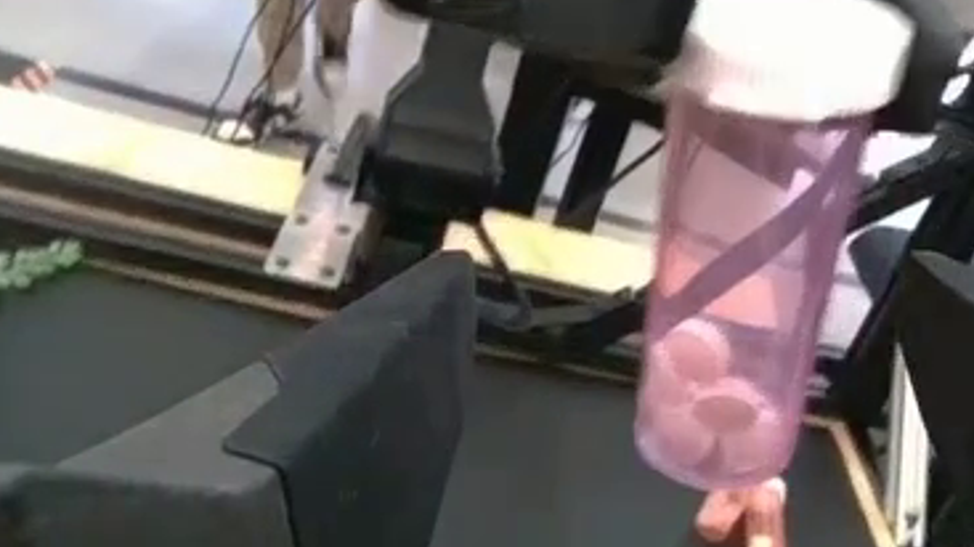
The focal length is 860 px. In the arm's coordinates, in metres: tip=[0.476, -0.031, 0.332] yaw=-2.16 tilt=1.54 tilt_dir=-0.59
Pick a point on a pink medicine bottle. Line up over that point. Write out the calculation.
Pink medicine bottle: at (747, 301)
Going straight down, the gripper lands at: (678, 299)
Offset right in the image ≈ 0.005 m
Offset up in the image ≈ -0.007 m
Image right, in the arm's axes = (cos(yaw), sin(yaw)) = (cos(-2.16), sin(-2.16)) = (-0.556, -0.831)
Image up, in the arm's axes = (-sin(yaw), cos(yaw)) = (0.831, -0.556)
Move = offset right * image right + offset up * image up = 0.005 * (-0.556, -0.831) + (-0.007) * (0.831, -0.556) = (-0.009, 0.000) m
Target = tip + move = (0.476, -0.031) + (-0.009, 0.000) = (0.467, -0.031) m
Length of the move = sqrt((-0.009)^2 + 0.000^2) = 0.009 m
Lined up before the move (within 0.02 m)? 0.009 < 0.02, so yes
